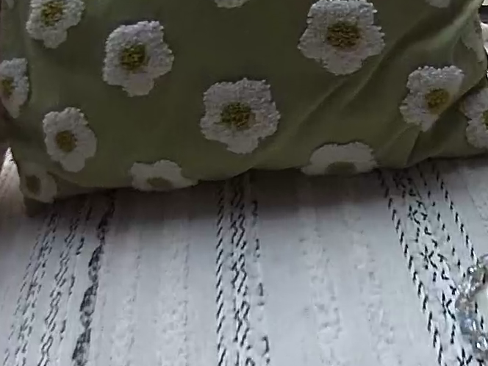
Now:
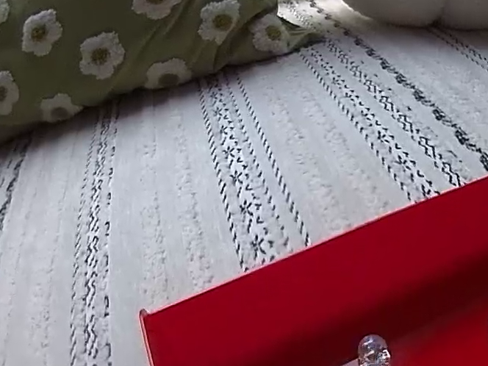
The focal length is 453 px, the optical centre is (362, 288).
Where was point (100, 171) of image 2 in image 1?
[245, 337]
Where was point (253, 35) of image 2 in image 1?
[468, 121]
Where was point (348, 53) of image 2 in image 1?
out of view
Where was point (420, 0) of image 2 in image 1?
out of view
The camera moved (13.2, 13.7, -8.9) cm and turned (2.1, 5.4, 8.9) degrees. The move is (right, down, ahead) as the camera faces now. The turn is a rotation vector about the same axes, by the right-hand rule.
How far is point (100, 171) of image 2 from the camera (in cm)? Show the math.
In image 1: (245, 337)
Lens distortion: too large to triangulate
Depth by eye ≈ 30.7 cm
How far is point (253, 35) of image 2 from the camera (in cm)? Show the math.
In image 1: (468, 121)
Lens distortion: too large to triangulate
Depth by eye ≈ 38.4 cm
